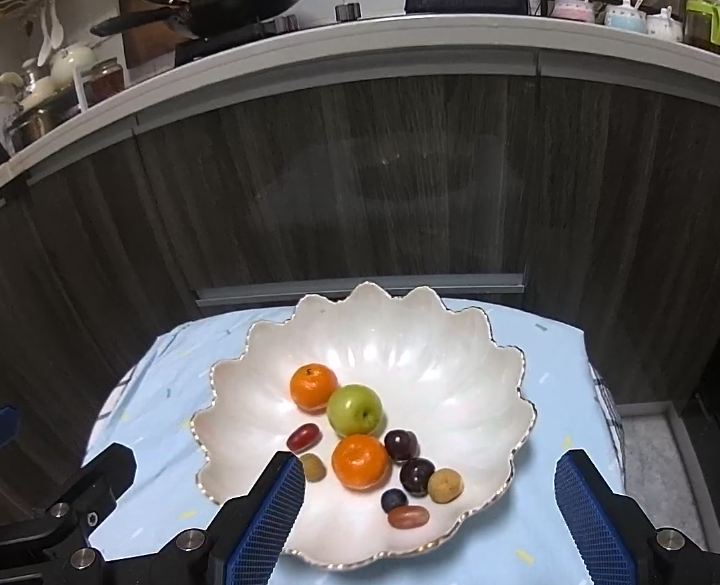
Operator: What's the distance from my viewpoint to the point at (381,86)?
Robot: 48.7 centimetres
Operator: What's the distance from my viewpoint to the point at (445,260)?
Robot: 62.6 centimetres
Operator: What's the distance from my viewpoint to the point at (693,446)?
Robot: 60.6 centimetres
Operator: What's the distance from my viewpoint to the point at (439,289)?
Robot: 63.7 centimetres
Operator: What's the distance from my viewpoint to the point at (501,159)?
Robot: 51.7 centimetres
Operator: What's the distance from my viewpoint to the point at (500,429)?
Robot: 30.8 centimetres
